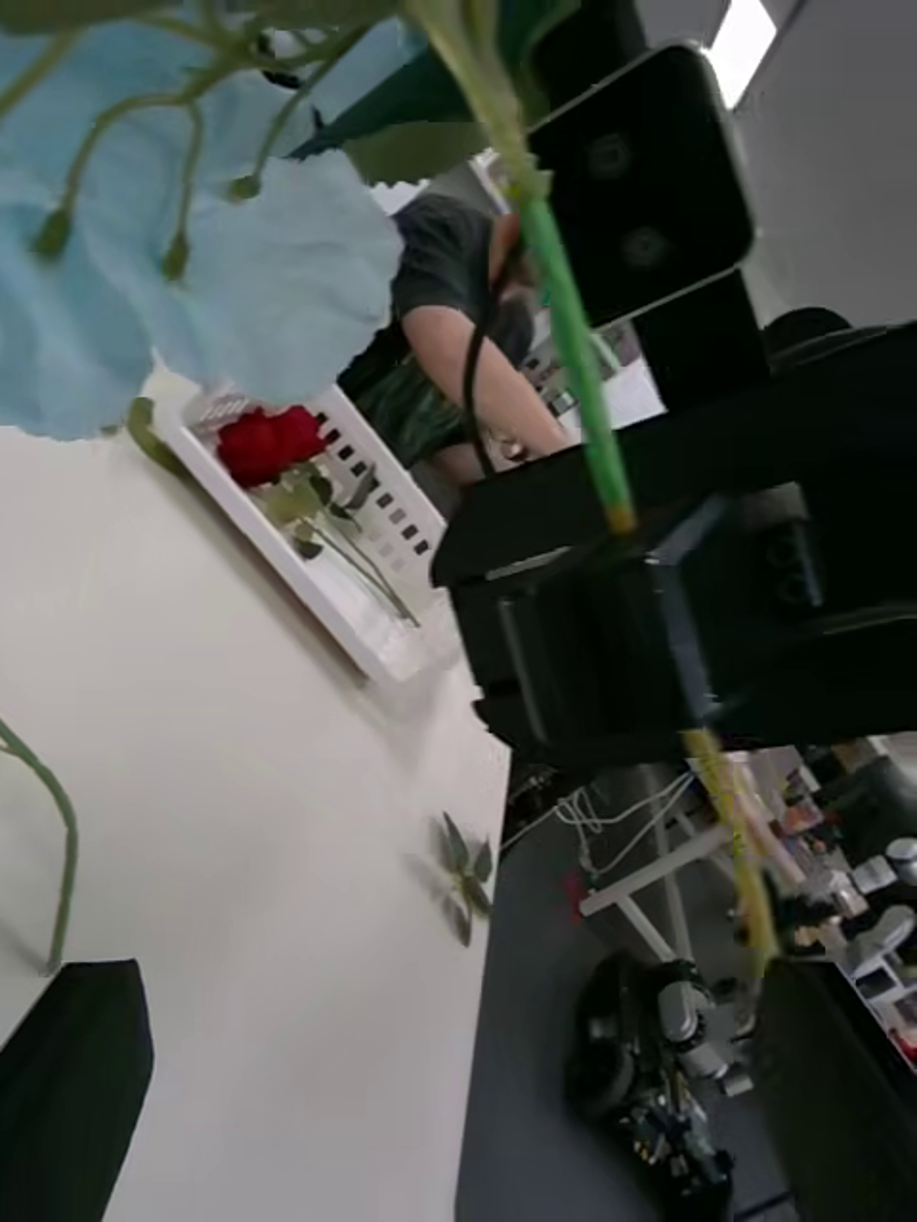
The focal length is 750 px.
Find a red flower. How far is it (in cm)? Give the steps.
Pixel: (270, 442)
Endpoints: (251, 410), (287, 468)
Size in the image = √((287 - 251)² + (468 - 410)²) = 68 px
True size ≈ 6.8 cm
Distance = focal length × true size / size in the image = 750 × 6.8 / 68 = 75.0 cm
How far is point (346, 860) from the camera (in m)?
0.56
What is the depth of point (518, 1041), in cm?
189.3
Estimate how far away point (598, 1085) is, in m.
1.91
